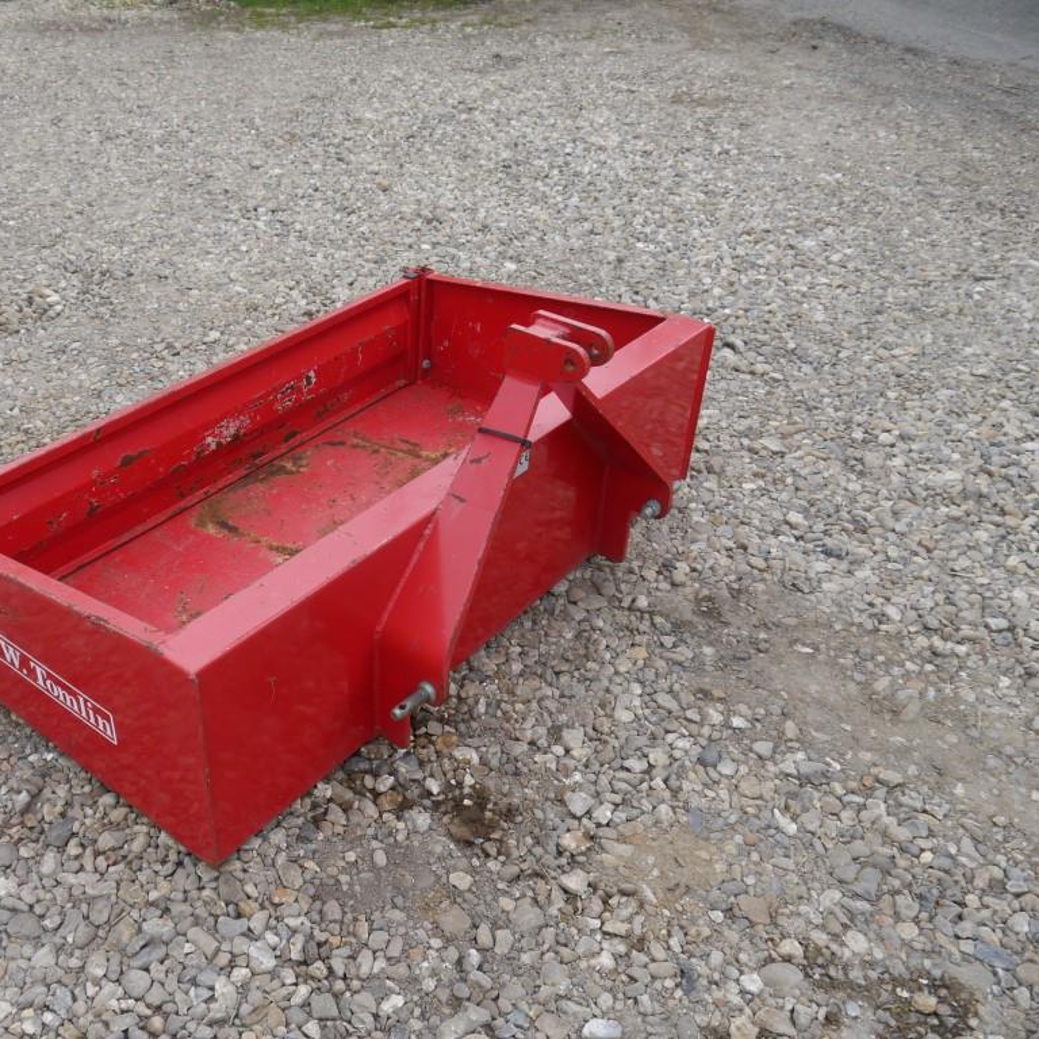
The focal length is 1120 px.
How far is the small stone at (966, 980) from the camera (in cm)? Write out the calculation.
Edge pixels: (947, 965), (992, 988)
Actual size ≈ 7.2 cm
Size in pixels = √((992 − 947)² + (988 − 965)²) = 51 px
Distance from the camera = focal length × actual size / size in pixels = 1120 × 7.2 / 51 = 158.1 cm
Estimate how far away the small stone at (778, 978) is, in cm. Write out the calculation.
Edge pixels: (759, 976), (803, 976)
Actual size ≈ 6.2 cm
Size in pixels = 803 − 759 = 44 px
Distance from the camera = focal length × actual size / size in pixels = 1120 × 6.2 / 44 = 157.8 cm
